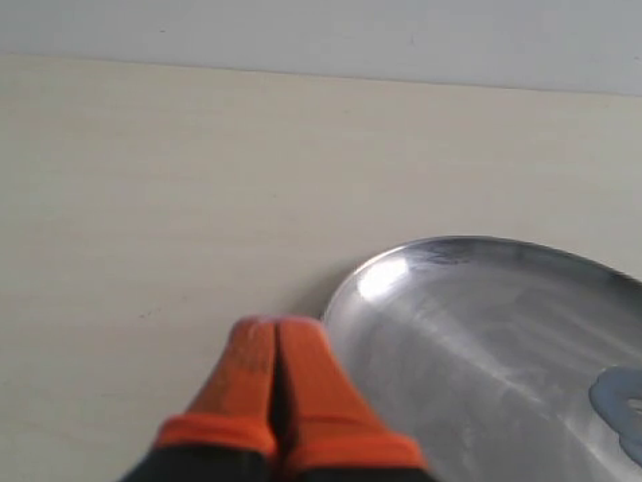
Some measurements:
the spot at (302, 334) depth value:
11 cm
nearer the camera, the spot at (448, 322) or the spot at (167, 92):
The spot at (448, 322)
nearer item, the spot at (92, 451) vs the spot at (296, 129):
The spot at (92, 451)
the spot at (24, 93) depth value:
56 cm
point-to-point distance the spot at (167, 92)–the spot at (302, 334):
54 cm
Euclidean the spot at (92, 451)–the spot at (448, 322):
21 cm
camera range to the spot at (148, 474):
7 cm
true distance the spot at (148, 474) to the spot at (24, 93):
57 cm
